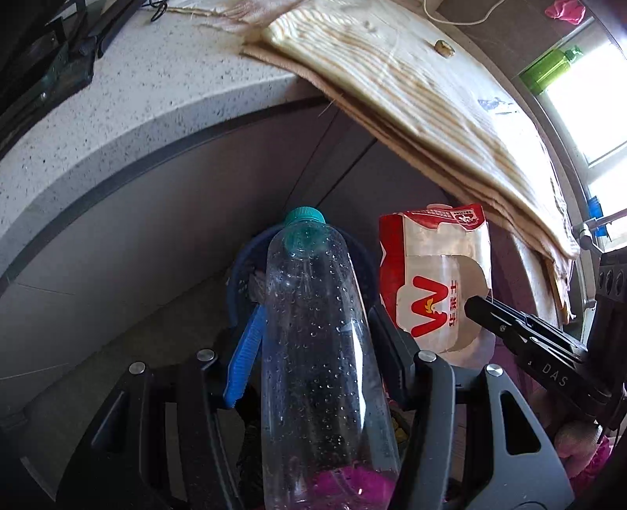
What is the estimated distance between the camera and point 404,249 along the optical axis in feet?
0.513

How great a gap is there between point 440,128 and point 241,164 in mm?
217

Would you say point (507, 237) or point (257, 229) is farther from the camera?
point (257, 229)

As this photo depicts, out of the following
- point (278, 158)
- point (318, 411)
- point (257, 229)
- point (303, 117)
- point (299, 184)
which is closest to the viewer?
point (318, 411)

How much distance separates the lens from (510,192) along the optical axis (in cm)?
18.4

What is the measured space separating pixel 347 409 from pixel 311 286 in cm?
5.4

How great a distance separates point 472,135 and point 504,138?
8.1 cm

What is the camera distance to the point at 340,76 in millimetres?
150

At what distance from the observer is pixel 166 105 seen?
106mm

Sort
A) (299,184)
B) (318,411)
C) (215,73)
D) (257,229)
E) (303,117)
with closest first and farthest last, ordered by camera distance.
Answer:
(318,411) → (215,73) → (303,117) → (299,184) → (257,229)

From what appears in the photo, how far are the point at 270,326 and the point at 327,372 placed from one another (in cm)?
3.1

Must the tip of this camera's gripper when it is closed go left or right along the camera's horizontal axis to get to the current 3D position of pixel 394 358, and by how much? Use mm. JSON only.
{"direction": "right", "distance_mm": 28}

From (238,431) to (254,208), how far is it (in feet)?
2.724

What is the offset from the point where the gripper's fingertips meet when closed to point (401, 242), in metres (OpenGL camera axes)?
(0.059, 0.039, -0.027)

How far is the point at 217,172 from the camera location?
0.807 feet

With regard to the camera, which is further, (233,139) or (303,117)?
(303,117)

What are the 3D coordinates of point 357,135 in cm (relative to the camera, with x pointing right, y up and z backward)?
(6.6, 17.1, -33.4)

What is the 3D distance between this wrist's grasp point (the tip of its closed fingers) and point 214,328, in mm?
792

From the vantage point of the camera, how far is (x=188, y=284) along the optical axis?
26.89 inches

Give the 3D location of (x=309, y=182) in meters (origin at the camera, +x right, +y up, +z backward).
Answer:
(-0.011, 0.138, -0.493)

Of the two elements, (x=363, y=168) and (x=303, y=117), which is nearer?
(x=303, y=117)

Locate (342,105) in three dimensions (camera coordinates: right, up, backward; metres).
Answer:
(0.022, 0.114, -0.169)

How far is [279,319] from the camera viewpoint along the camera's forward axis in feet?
0.319

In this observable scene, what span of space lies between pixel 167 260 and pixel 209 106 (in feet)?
1.122

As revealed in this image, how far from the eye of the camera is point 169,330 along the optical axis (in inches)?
28.59

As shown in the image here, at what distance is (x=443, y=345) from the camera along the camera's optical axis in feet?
0.494

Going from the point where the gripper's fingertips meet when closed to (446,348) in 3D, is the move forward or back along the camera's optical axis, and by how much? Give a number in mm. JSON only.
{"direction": "forward", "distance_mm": 20}
